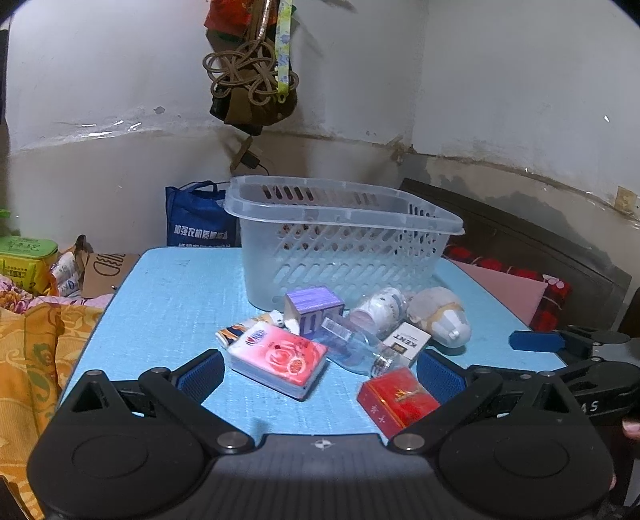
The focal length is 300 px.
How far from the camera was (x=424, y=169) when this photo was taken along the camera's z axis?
134.5cm

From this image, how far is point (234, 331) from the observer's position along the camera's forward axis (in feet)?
0.934

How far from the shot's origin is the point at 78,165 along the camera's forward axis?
70.8 cm

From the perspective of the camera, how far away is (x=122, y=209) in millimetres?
871

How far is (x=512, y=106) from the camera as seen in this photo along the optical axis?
86.9cm

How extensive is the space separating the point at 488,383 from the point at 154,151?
3.656ft

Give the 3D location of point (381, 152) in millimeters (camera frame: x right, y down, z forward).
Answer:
(293, -647, 1330)

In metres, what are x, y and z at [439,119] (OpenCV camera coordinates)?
(0.573, -0.806, 1.203)

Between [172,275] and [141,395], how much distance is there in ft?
1.121

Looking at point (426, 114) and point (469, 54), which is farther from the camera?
point (426, 114)

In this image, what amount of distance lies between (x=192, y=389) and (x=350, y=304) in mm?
271

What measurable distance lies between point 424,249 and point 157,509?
354 millimetres

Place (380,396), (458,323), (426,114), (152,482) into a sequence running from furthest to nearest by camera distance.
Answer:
(426,114)
(458,323)
(380,396)
(152,482)

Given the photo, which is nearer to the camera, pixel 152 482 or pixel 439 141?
pixel 152 482

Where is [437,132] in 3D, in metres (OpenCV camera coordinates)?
(0.561, -0.741, 1.231)

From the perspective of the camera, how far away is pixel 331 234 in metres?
0.296

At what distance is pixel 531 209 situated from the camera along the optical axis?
35.79 inches

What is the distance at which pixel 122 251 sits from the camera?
934 mm

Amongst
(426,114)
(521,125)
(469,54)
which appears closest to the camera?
(521,125)

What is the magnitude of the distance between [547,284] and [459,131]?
2.640 feet

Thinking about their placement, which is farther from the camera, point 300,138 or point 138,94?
point 300,138

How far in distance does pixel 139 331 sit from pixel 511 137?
4.342 ft

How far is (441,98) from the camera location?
3.799ft
